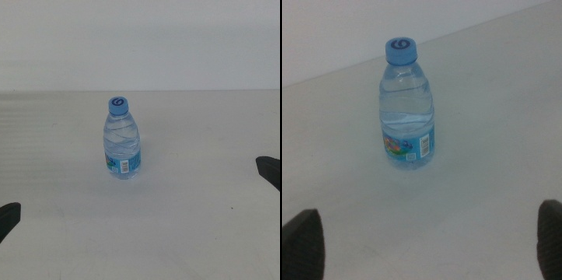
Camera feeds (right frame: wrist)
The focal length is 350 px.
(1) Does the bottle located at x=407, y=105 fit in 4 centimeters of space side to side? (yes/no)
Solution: no
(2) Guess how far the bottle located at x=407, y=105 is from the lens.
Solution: 38.6 centimeters
